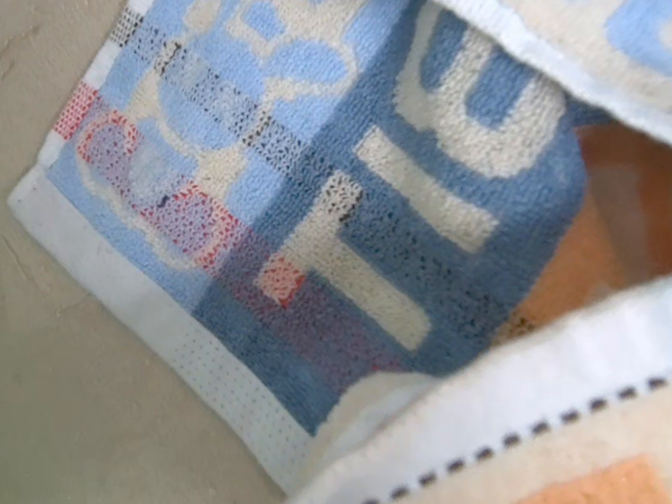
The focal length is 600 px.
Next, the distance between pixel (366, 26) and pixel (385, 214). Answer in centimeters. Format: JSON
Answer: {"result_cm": 4.6}
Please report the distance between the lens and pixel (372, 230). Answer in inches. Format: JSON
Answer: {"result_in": 6.1}
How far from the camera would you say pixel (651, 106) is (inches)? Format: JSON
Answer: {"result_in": 5.0}
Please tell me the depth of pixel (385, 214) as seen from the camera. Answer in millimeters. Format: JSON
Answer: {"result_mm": 153}
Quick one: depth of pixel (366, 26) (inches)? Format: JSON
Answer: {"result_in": 6.1}
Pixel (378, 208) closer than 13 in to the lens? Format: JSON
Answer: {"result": true}
